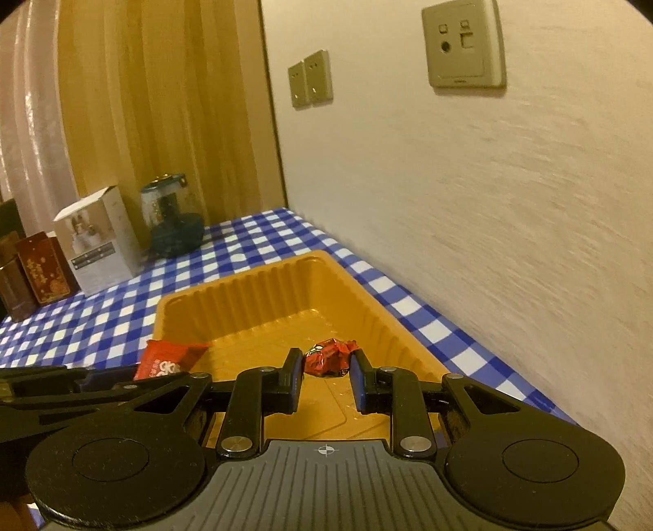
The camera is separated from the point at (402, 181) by 33.2 cm.
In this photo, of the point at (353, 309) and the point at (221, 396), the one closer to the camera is the point at (221, 396).
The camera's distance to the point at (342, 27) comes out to 30.5 cm.
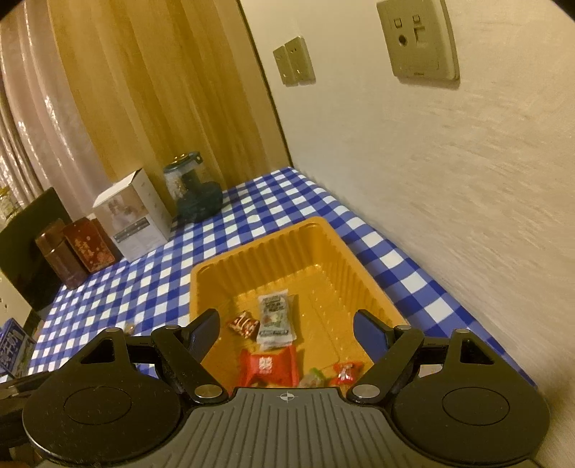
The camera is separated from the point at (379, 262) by 37.4 cm.
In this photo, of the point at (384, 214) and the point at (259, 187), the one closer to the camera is the point at (384, 214).
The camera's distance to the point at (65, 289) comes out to 62.2 cm.
